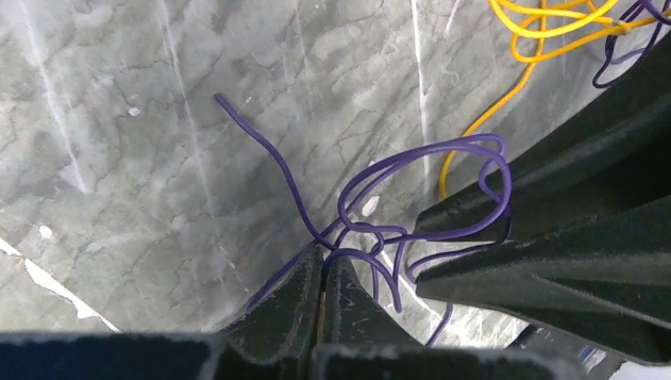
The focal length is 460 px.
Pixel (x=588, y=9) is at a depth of 187 millimeters.
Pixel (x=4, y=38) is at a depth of 98 millimeters.
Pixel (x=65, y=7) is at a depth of 102 millimeters.
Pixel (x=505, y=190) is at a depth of 138 millimeters.
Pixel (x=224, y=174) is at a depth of 132 millimeters.
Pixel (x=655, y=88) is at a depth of 115 millimeters.
